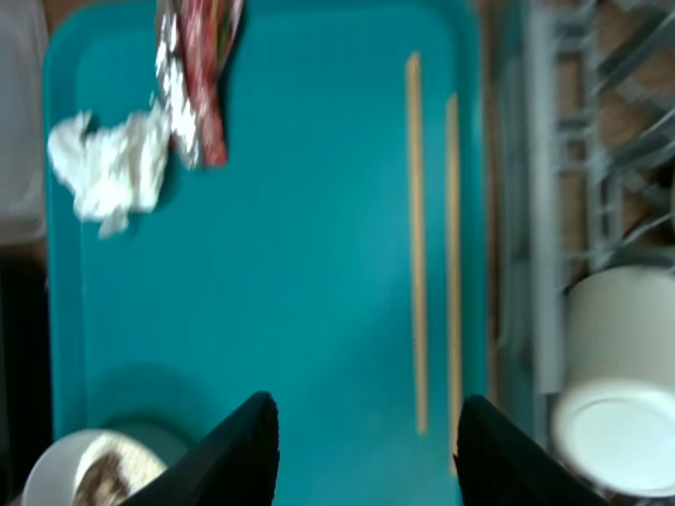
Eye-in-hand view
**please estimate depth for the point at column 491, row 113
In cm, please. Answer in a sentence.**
As far as I can tell, the point at column 491, row 113 is 27.1 centimeters from the camera.

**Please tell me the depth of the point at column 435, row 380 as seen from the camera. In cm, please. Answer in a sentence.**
Relative to the camera, the point at column 435, row 380 sits at a depth of 29.2 centimeters.

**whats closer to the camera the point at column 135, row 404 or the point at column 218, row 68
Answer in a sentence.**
For the point at column 135, row 404 versus the point at column 218, row 68, closer to the camera is the point at column 218, row 68.

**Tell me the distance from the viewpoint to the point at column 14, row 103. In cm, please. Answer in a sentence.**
The point at column 14, row 103 is at a depth of 35.5 centimeters.

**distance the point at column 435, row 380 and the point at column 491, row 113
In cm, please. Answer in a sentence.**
Taking depth into account, the point at column 435, row 380 and the point at column 491, row 113 are 17.1 centimeters apart.

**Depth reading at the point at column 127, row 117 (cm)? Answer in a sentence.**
The depth of the point at column 127, row 117 is 33.5 centimeters.

